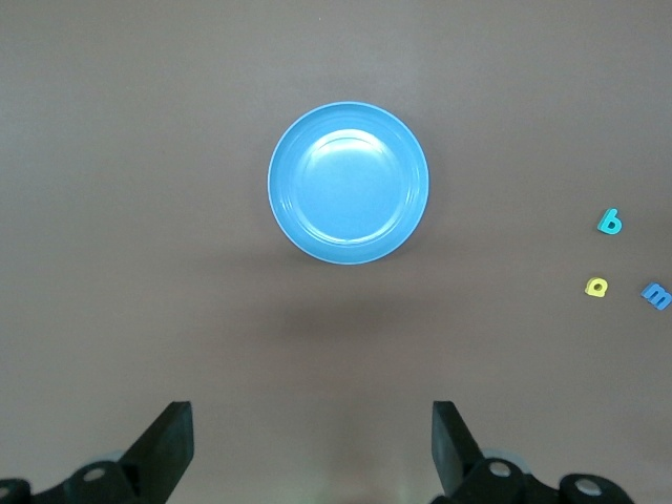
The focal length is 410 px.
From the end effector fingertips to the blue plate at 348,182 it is 38.6 cm.
